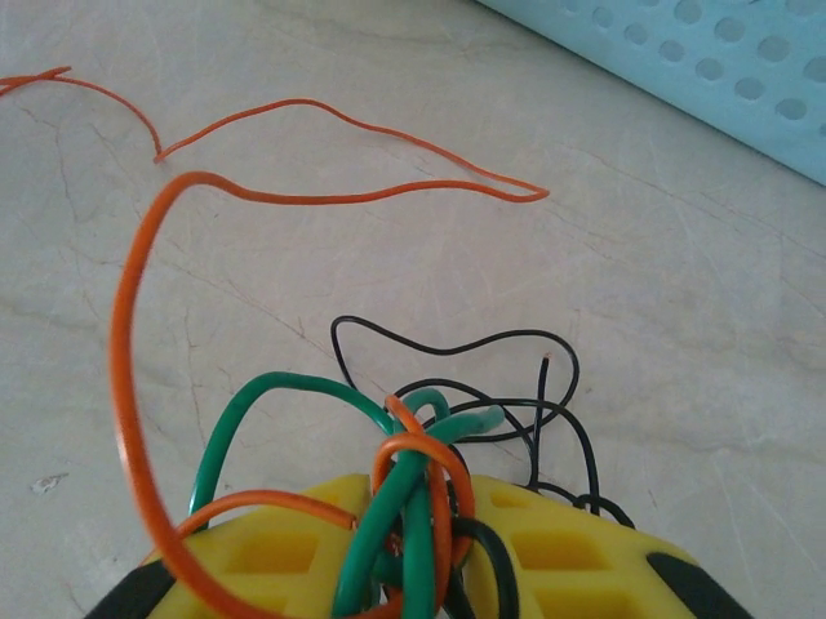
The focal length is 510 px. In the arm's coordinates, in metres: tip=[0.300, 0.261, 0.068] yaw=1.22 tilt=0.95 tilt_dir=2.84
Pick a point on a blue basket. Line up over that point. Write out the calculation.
Blue basket: at (738, 63)
Where the gripper would land: (415, 502)
Error right in the image: about 0.107 m
Error up in the image: about 0.136 m
Image right, in the arm's axes = (cos(yaw), sin(yaw)) = (cos(1.22), sin(1.22)) = (0.344, 0.939)
Image up, in the arm's axes = (-sin(yaw), cos(yaw)) = (-0.939, 0.344)
Move = error right * image right + error up * image up = 0.107 * (0.344, 0.939) + 0.136 * (-0.939, 0.344) = (-0.091, 0.147) m
Goal = tip + move = (0.300, 0.261) + (-0.091, 0.147) = (0.209, 0.408) m
Distance to move = sqrt((-0.091)^2 + 0.147^2) = 0.173 m
Lined up before the move (within 0.02 m)? 0.173 >= 0.02, so no
